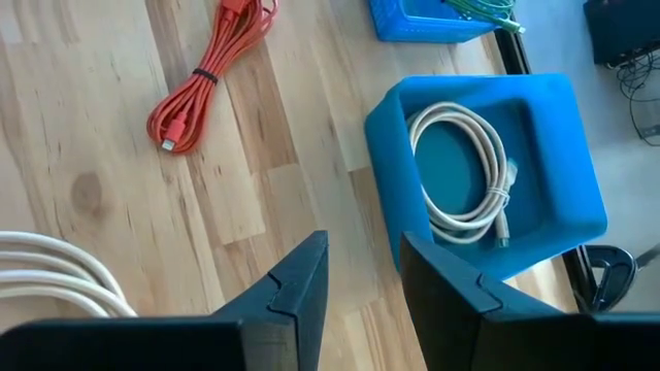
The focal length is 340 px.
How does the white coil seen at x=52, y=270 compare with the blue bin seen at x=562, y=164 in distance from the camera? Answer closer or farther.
closer
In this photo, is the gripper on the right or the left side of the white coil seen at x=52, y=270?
right
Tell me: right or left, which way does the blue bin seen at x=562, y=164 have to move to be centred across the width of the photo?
left
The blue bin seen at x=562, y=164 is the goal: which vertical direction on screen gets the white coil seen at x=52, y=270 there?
up
